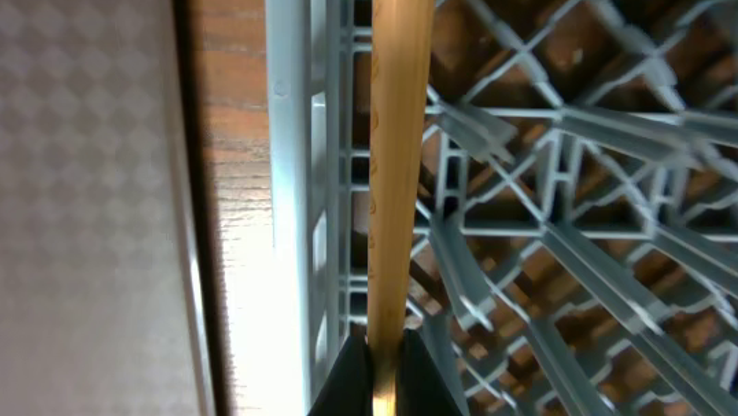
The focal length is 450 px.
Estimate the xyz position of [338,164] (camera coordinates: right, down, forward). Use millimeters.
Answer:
(-12, -17, 169)

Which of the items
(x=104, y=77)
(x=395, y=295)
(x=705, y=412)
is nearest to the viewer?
(x=395, y=295)

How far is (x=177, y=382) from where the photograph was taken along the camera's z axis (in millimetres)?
252

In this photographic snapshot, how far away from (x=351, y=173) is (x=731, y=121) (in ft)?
0.498

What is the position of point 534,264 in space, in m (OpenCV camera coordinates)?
(0.086, 0.029, 0.229)

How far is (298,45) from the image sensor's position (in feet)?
0.353

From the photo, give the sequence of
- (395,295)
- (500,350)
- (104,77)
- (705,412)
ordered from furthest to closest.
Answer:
1. (500,350)
2. (104,77)
3. (705,412)
4. (395,295)

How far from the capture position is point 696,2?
181 millimetres

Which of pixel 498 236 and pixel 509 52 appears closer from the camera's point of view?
pixel 509 52

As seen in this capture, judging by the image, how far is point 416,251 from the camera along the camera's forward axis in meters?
0.213

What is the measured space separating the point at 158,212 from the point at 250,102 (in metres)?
0.073

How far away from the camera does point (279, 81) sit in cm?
10.9

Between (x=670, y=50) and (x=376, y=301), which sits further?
(x=670, y=50)

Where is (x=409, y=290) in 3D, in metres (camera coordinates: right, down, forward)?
(0.021, 0.043, 0.233)

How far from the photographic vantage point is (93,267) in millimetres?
231

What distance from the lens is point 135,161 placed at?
0.701ft

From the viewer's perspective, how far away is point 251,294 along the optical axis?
9.26 inches

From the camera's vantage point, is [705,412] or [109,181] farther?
[109,181]

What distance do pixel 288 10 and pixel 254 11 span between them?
0.102m

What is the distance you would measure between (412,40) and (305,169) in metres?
0.060

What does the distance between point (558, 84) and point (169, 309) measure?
22.3 cm

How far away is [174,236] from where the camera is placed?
0.225 meters

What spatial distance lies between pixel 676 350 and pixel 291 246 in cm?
18.9
